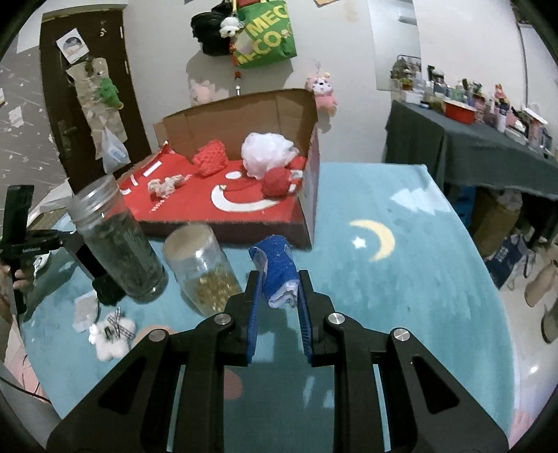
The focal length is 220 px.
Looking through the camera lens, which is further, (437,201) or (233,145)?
(233,145)

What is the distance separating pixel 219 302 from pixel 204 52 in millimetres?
1383

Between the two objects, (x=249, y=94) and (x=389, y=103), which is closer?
(x=249, y=94)

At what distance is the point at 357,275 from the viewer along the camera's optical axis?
0.186 m

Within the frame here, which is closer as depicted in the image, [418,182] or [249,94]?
[418,182]

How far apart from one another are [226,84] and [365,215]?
1.316 m

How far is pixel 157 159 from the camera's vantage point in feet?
1.392

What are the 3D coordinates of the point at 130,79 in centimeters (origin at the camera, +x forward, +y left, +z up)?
(115.2, 118.9, 115.7)

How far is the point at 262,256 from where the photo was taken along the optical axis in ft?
0.433

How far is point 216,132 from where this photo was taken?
42.4cm

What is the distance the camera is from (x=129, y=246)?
0.159 meters

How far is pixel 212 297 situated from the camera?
148 millimetres

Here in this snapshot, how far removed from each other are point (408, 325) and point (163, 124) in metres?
0.575

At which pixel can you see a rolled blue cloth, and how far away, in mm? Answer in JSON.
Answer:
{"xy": [279, 275], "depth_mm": 111}

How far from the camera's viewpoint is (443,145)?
49.5cm

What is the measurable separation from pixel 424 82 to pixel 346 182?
1092 mm

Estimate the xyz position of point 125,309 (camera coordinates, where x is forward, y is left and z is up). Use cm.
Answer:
(18.1, 16.9, -9.7)

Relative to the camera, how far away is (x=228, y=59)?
1.031 metres
